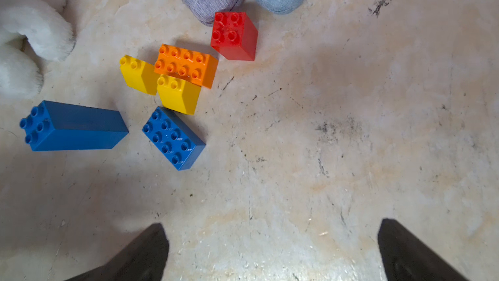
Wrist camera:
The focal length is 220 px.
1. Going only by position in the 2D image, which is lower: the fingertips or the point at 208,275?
The point at 208,275 is lower in the 2D image.
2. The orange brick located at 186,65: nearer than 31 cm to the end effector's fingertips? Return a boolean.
true
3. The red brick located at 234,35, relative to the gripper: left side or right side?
For the red brick located at 234,35, it's left.
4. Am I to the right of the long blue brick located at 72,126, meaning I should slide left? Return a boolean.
true
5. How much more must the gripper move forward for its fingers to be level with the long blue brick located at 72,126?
About 4.9 in, forward only.
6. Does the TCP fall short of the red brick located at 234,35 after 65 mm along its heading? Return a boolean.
true
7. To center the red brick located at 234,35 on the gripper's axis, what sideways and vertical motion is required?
Move the gripper 1.4 in to the left and 2.2 in up.
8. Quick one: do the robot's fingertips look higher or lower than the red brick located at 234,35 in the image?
In the image, the robot's fingertips appear lower than the red brick located at 234,35.
